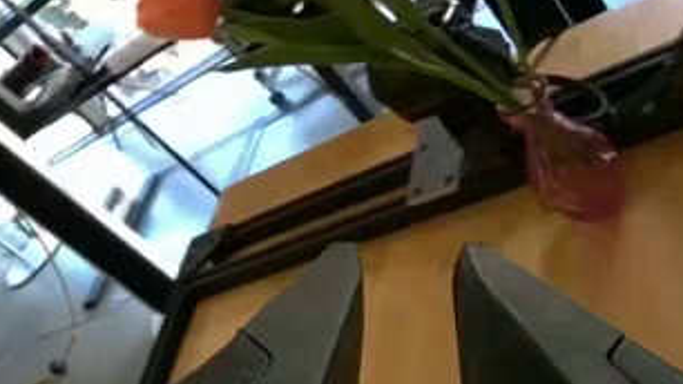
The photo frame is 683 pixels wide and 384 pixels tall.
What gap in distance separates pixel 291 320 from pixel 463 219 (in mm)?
519

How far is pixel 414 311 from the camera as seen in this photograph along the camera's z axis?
1.822 feet

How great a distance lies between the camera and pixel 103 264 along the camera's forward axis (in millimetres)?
2326

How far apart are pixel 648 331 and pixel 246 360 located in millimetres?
407

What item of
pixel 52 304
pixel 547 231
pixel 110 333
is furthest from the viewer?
pixel 52 304

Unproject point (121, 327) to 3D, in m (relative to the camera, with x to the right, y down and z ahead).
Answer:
(-0.814, 0.497, 2.710)

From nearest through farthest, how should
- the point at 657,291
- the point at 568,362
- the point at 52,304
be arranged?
the point at 568,362, the point at 657,291, the point at 52,304

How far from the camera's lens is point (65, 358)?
283.0cm

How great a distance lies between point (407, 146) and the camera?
0.69m

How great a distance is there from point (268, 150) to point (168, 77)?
1.16 m

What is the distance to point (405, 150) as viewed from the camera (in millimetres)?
689

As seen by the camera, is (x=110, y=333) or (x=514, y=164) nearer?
(x=514, y=164)

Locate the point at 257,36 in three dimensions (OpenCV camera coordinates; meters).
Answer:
(-0.041, -0.077, 0.355)

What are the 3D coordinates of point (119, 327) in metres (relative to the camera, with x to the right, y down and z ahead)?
(-0.826, 0.499, 2.722)

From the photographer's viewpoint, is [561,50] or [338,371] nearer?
[338,371]

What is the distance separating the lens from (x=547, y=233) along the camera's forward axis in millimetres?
520

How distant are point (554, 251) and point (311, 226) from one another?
0.26 metres

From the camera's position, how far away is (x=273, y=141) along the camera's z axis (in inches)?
116.30

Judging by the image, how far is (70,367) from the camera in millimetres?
2748

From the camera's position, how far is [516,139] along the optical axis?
0.56 meters

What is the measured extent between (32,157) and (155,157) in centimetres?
151.5

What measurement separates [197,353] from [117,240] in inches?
66.78
